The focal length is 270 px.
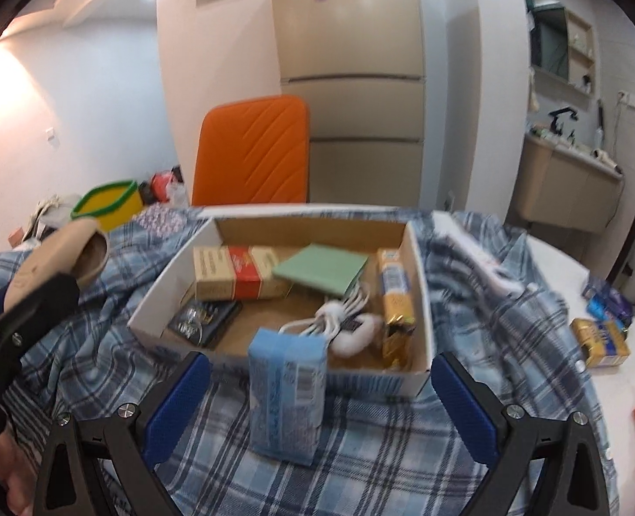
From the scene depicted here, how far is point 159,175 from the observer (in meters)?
2.46

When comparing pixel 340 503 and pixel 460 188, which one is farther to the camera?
pixel 460 188

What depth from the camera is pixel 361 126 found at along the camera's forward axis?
0.89m

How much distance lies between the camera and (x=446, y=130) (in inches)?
49.17

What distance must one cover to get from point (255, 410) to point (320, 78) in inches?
38.79

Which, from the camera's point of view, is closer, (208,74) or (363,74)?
(363,74)

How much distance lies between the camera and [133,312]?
245mm

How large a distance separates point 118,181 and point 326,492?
0.56 metres

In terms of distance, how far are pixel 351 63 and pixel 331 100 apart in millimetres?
161

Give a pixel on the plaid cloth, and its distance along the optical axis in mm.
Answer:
[365, 462], 131 mm

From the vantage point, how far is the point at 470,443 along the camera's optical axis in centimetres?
6.1

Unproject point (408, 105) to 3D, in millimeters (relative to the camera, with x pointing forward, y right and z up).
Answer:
(805, 320, 550)

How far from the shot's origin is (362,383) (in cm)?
15.4

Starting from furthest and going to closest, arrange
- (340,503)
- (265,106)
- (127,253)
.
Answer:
(265,106) > (127,253) > (340,503)

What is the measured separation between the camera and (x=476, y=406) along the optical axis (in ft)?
0.21

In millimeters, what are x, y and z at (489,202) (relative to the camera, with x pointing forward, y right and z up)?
(1026, 783, 267)

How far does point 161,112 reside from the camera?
252.0 centimetres

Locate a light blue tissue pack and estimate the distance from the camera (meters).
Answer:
(288,396), 0.124 meters

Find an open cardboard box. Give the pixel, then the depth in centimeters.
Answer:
(365,381), 15.2 centimeters

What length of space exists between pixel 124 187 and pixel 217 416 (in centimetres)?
44.6
